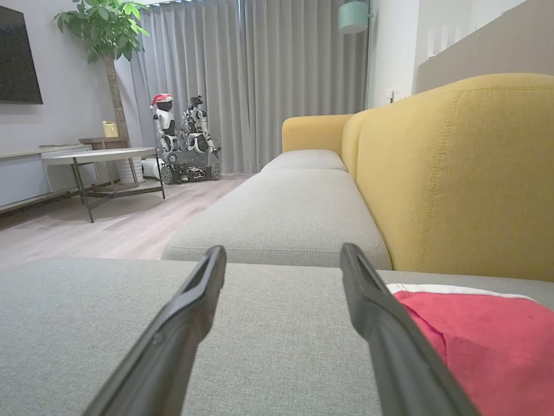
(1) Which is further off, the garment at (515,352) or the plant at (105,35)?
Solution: The plant
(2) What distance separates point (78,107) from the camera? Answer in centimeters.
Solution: About 295.0cm
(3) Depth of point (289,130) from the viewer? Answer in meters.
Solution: About 2.969m
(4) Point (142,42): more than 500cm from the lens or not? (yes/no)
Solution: No
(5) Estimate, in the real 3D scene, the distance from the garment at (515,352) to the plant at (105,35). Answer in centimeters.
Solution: About 386.5cm
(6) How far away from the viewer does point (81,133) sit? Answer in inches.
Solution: About 117.1in
